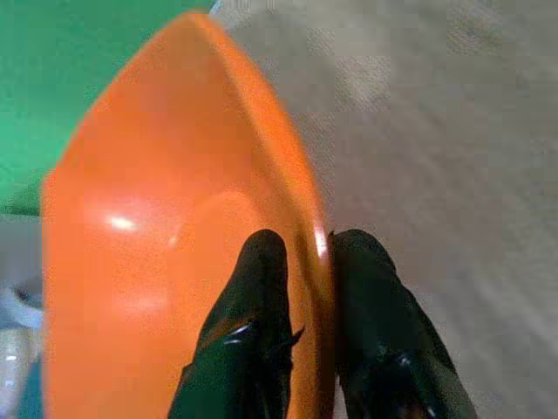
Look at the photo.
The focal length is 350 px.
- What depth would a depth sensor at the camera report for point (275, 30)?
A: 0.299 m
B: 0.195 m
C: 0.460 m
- B
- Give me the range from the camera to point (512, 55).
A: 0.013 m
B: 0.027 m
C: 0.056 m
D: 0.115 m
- D
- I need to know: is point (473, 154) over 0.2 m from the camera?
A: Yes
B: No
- B
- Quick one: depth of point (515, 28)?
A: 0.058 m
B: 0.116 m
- B
